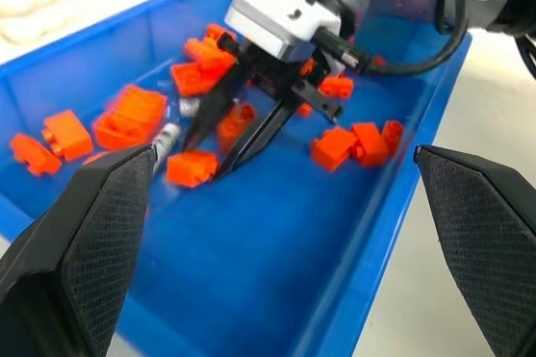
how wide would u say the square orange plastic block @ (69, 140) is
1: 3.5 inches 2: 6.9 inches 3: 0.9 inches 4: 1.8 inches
3
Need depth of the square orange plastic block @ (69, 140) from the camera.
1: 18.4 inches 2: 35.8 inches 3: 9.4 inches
3
